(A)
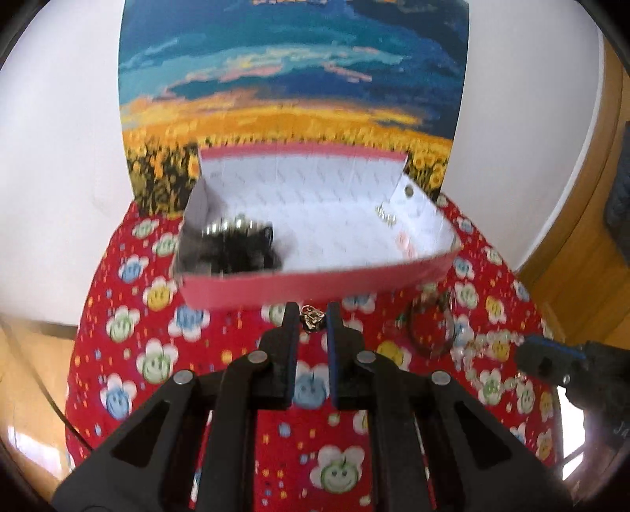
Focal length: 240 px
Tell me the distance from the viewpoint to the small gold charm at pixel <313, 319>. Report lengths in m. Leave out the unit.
0.124
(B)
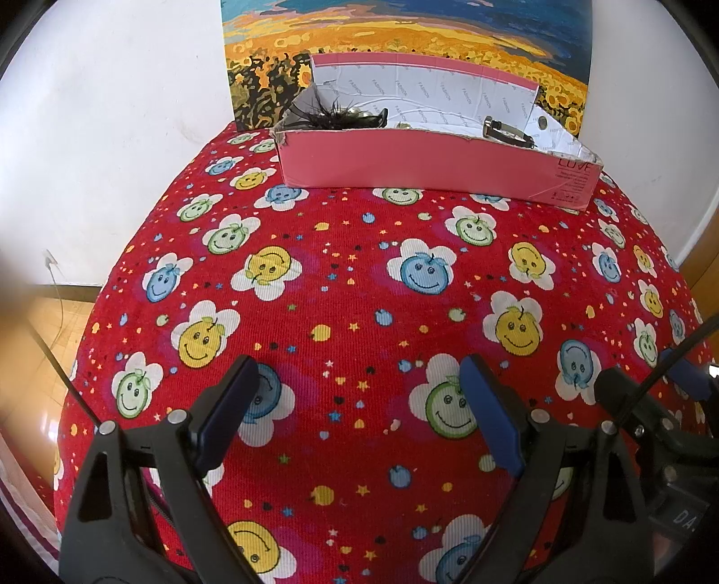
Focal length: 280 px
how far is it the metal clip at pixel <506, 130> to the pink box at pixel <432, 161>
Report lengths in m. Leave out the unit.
0.194
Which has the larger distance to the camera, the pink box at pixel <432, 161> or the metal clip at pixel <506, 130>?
metal clip
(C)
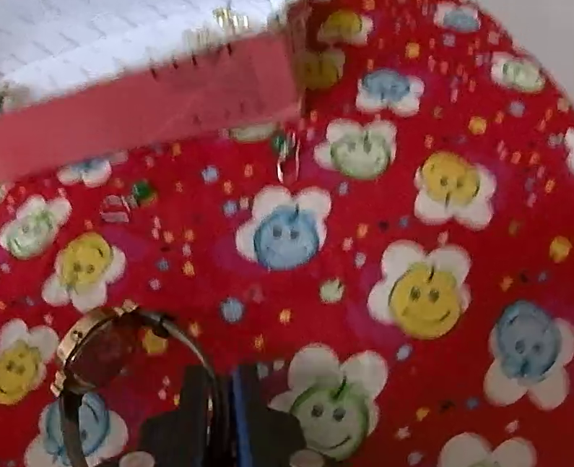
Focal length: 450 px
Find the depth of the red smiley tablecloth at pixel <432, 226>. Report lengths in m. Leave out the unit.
0.167
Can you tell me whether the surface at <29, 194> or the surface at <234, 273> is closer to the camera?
surface at <234, 273>
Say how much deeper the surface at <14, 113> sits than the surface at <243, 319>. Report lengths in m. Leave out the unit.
0.025
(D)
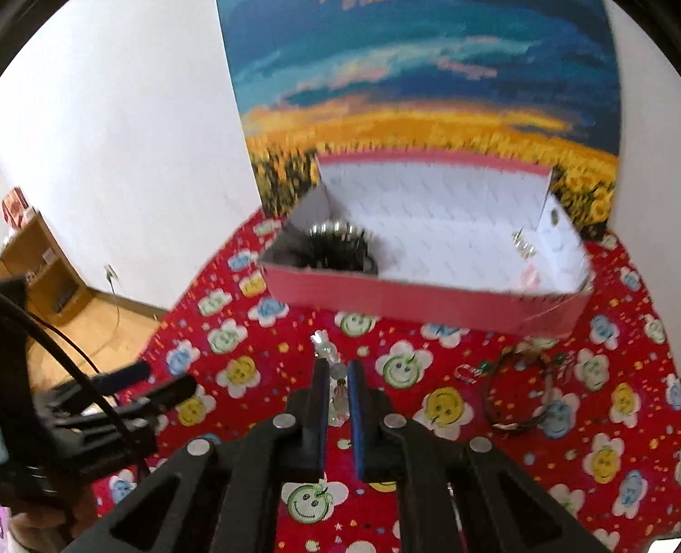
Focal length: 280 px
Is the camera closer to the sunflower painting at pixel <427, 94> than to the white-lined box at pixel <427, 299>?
No.
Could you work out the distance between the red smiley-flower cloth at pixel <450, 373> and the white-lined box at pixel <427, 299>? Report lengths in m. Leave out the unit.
0.055
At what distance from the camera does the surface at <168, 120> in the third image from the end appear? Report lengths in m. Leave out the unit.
0.314
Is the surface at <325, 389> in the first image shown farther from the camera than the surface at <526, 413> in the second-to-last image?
Yes.
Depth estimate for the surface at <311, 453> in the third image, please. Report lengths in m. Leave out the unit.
0.082
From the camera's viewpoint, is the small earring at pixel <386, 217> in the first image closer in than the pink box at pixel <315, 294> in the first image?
No.
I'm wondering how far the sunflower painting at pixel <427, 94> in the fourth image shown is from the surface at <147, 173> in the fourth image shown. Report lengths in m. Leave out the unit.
0.602
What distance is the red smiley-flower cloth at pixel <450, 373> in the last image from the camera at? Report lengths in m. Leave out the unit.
0.179
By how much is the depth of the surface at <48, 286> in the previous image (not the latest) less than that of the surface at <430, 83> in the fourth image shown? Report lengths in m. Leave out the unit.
0.064
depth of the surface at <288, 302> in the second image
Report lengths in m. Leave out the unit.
0.137
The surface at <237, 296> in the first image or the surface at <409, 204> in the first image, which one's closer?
surface at <237, 296> in the first image
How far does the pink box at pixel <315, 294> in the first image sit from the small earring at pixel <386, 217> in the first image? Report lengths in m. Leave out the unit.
0.174
